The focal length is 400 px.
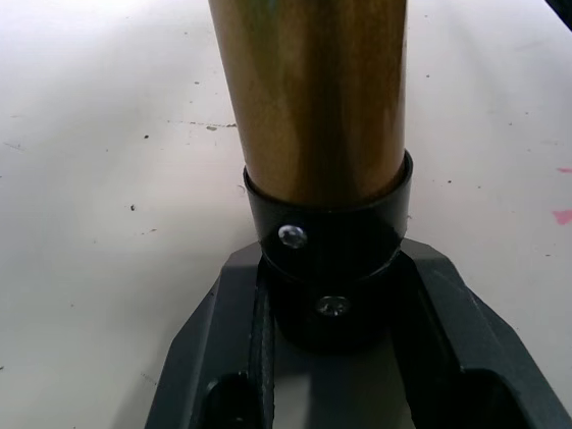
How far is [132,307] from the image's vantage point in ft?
0.321

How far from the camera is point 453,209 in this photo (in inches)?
4.57

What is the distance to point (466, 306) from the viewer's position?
65 millimetres

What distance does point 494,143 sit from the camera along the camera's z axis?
0.448ft

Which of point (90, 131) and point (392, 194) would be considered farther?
point (90, 131)

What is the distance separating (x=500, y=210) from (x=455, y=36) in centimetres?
11.8

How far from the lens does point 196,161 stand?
0.136m

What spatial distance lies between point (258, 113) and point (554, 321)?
0.082 meters

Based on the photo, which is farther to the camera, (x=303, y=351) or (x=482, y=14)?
(x=482, y=14)

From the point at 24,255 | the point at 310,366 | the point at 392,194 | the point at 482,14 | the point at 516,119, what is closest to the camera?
the point at 392,194

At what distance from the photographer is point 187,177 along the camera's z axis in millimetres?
130

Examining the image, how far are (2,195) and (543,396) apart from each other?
151 mm

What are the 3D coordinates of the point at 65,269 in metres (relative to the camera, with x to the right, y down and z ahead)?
(-0.059, 0.015, 0.107)

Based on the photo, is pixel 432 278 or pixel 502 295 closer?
pixel 432 278

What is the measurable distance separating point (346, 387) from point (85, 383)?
56 millimetres

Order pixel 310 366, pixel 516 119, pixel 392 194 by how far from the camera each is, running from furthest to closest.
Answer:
pixel 516 119 → pixel 310 366 → pixel 392 194

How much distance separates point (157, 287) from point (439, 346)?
69 mm

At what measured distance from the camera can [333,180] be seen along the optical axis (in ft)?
0.201

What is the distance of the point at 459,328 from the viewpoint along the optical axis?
62mm

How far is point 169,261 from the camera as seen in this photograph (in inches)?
4.21

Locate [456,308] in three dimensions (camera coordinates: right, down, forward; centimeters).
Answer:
(2.8, 1.5, 6.5)

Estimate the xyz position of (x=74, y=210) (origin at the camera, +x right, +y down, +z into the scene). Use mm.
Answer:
(-65, -1, 123)
